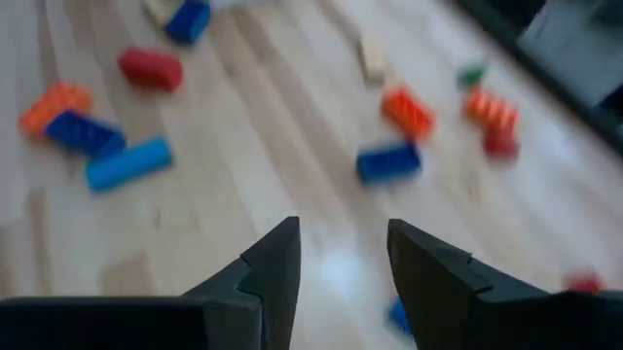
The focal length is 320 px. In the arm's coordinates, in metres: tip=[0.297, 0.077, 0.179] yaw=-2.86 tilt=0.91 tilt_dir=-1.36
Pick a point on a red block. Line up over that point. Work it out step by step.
Red block: pixel (152, 69)
Spot straight below the gripper: (312, 312)
Gap right in the image ≈ -0.182 m
Gap up in the image ≈ 0.241 m
Image right, in the arm's axes = (cos(yaw), sin(yaw)) = (cos(-2.86), sin(-2.86)) = (-0.961, -0.278)
Image up, in the arm's axes = (-sin(yaw), cos(yaw)) = (0.278, -0.961)
Move = gap right · image right + gap up · image up = -0.182 · (-0.961, -0.278) + 0.241 · (0.278, -0.961) = (0.242, -0.181) m
Target = tip + move = (0.297, 0.077) + (0.242, -0.181) = (0.539, -0.104) m
Distance to move = √(0.242² + (-0.181)²) = 0.302 m
Lined up to begin with (within 0.02 m)? 0.302 ≥ 0.02, so no
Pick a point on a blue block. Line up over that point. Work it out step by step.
Blue block: pixel (143, 158)
Spot straight below the gripper: (312, 312)
Gap right in the image ≈ -0.168 m
Gap up in the image ≈ 0.134 m
Image right, in the arm's axes = (cos(yaw), sin(yaw)) = (cos(-2.86), sin(-2.86)) = (-0.961, -0.278)
Image up, in the arm's axes = (-sin(yaw), cos(yaw)) = (0.278, -0.961)
Move = gap right · image right + gap up · image up = -0.168 · (-0.961, -0.278) + 0.134 · (0.278, -0.961) = (0.199, -0.082) m
Target = tip + move = (0.297, 0.077) + (0.199, -0.082) = (0.496, -0.005) m
Distance to move = √(0.199² + (-0.082)²) = 0.215 m
Lined up to begin with (within 0.02 m)? 0.215 ≥ 0.02, so no
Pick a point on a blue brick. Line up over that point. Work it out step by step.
Blue brick: pixel (88, 135)
Spot straight below the gripper: (312, 312)
Gap right in the image ≈ -0.224 m
Gap up in the image ≈ 0.152 m
Image right, in the arm's axes = (cos(yaw), sin(yaw)) = (cos(-2.86), sin(-2.86)) = (-0.961, -0.278)
Image up, in the arm's axes = (-sin(yaw), cos(yaw)) = (0.278, -0.961)
Move = gap right · image right + gap up · image up = -0.224 · (-0.961, -0.278) + 0.152 · (0.278, -0.961) = (0.258, -0.084) m
Target = tip + move = (0.297, 0.077) + (0.258, -0.084) = (0.555, -0.007) m
Distance to move = √(0.258² + (-0.084)²) = 0.271 m
Lined up to begin with (within 0.02 m)? 0.271 ≥ 0.02, so no
